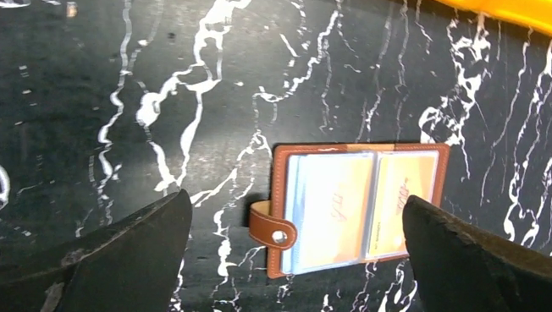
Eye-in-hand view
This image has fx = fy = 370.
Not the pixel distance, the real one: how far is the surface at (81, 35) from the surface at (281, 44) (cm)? About 11.5 centimeters apart.
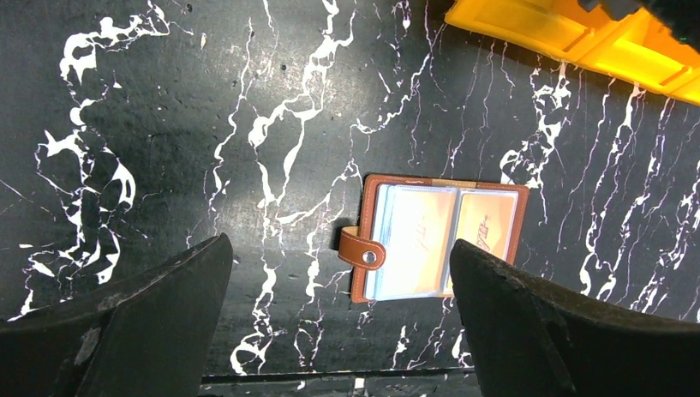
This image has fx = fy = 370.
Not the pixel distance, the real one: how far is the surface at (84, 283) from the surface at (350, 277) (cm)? About 18.1 centimeters apart.
